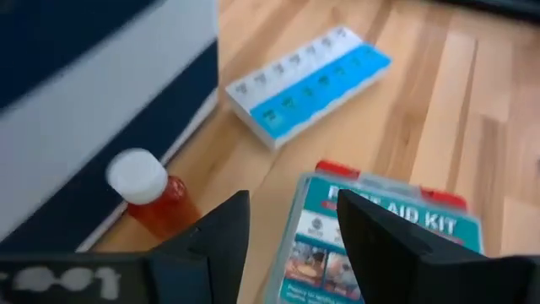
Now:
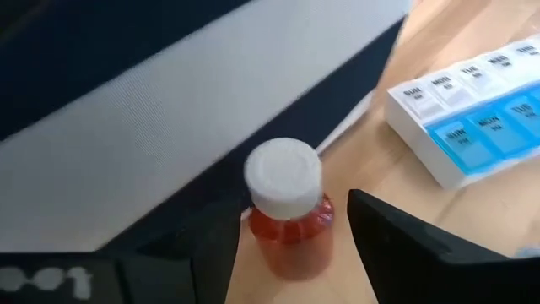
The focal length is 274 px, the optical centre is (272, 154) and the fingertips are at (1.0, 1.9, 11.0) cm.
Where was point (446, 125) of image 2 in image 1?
[262, 108]
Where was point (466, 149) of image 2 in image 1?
[274, 122]
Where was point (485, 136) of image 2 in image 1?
[285, 112]
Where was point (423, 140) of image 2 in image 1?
[251, 120]
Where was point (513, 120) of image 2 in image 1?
[301, 98]
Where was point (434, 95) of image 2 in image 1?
[255, 88]
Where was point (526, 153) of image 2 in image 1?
[308, 120]
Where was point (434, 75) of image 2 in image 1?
[257, 73]
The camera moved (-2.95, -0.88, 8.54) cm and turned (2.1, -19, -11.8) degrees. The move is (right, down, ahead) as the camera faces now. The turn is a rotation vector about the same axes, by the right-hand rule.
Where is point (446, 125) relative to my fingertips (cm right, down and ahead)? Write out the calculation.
Match in image 1: (262, 108)
Lens distortion: small
Without the rotation = (262, 108) rotated by (-2.1, 19, 11.8) degrees = (364, 125)
Shift in x = 364 - 446 = -82 px
Pixels from centre = 364 - 272 = 92 px
Depth = (focal length × move right - pixels from centre × move ahead) / shift = (274 × (-2.95) - 92 × 8.54) / (-82) = (-808.3 - 785.68) / (-82) = -1593.98 / (-82) = 19.4 cm
Right of the camera ≈ 12.5 cm
Down from the camera ≈ -2.1 cm
From the fingertips = (right, down, depth) - fingertips = (12.5, -2.1, 19.4) - (1.0, 1.9, 11.0) = (11.5, -4.0, 8.4) cm
Between the fingers? no
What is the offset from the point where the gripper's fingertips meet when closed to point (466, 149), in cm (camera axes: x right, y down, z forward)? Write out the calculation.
Match in image 1: (274, 122)
Lens distortion: small
Without the rotation = (274, 122) rotated by (-2.1, 19, 11.8) degrees = (374, 141)
Shift in x = 374 - 466 = -92 px
Pixels from centre = 374 - 272 = 102 px
Depth = (focal length × move right - pixels from centre × move ahead) / shift = (274 × (-2.95) - 102 × 8.54) / (-92) = (-808.3 - 871.08) / (-92) = -1679.38 / (-92) = 18.3 cm
Right of the camera = (x - centre x) × depth / focal length = (466 - 272) × 18.3 / 274 = 13.0 cm
Down from the camera = (y - centre y) × depth / focal length = (149 - 154) × 18.3 / 274 = -0.3 cm
From the fingertips = (right, down, depth) - fingertips = (13.0, -0.3, 18.3) - (1.0, 1.9, 11.0) = (12.0, -2.2, 7.3) cm
Between the fingers? no
